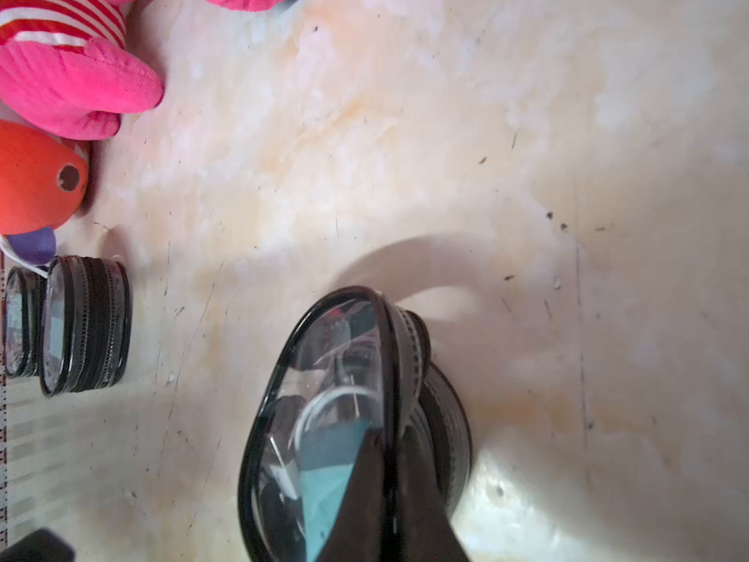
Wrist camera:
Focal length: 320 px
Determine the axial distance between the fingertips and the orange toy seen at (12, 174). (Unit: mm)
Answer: Approximately 179 millimeters
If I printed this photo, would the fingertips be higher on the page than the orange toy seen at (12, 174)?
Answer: No
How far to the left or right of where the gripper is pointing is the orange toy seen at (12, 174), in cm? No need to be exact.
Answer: Left 28 centimeters
